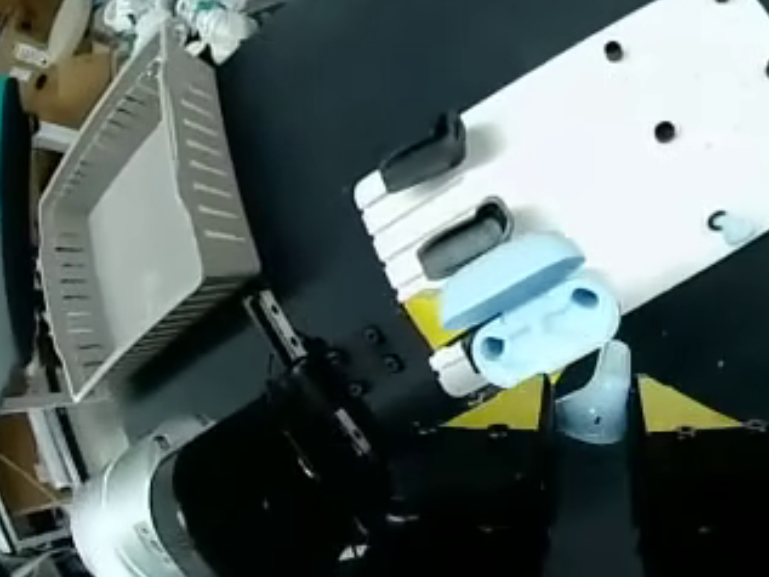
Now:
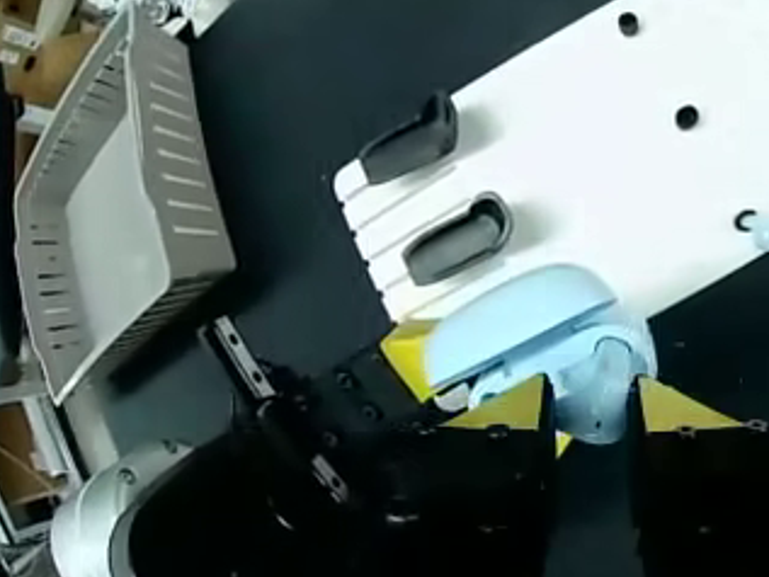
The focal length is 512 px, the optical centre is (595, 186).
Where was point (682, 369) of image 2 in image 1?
[666, 357]
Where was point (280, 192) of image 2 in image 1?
[303, 202]
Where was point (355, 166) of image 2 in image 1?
[374, 176]
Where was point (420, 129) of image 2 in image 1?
[433, 144]
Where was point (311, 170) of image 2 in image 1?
[333, 182]
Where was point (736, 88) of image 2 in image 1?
[708, 105]
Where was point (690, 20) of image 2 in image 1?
[667, 46]
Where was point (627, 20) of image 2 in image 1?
[612, 48]
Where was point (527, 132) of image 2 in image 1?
[527, 146]
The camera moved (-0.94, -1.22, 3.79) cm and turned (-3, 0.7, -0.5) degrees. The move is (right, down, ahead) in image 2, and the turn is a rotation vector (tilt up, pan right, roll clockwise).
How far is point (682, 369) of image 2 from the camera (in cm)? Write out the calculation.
Match in image 1: (666, 357)
Lens distortion: too large to triangulate
Depth ~ 26.1 cm
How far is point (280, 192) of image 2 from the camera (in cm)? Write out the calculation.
Match in image 1: (303, 202)
Lens distortion: too large to triangulate
Depth ~ 30.5 cm
